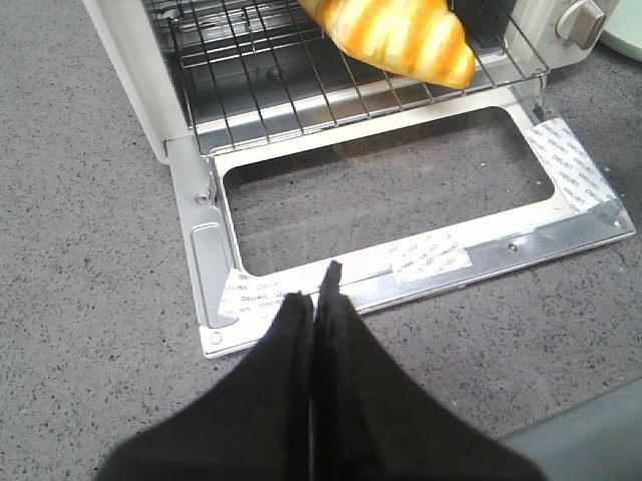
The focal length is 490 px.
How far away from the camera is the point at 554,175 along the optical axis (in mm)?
344

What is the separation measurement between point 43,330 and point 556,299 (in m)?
0.343

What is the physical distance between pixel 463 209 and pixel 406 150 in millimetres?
69

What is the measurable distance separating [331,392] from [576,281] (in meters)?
0.308

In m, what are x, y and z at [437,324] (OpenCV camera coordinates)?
(0.077, 0.070, 0.327)

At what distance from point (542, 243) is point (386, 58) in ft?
0.513

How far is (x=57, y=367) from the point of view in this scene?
315mm

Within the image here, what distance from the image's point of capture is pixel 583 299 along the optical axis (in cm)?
33.4

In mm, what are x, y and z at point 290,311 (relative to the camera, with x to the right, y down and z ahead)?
(-7, 21, 113)

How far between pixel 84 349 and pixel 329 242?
0.177 meters

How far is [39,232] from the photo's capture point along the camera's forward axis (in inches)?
14.49

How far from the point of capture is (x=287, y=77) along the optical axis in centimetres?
39.1

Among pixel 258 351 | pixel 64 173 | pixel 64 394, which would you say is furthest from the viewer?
pixel 64 173

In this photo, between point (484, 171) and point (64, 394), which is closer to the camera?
point (64, 394)

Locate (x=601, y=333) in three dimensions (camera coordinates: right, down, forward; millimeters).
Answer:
(181, 75, 322)

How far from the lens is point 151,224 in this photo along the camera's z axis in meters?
0.370

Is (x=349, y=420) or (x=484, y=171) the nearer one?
(x=349, y=420)

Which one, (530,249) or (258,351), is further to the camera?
(530,249)

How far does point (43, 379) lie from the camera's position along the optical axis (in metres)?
0.311

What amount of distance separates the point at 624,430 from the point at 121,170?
1.277 feet

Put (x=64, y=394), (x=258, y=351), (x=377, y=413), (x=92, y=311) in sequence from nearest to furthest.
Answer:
(x=377, y=413), (x=258, y=351), (x=64, y=394), (x=92, y=311)

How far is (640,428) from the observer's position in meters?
0.287

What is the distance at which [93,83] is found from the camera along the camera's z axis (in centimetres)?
45.1
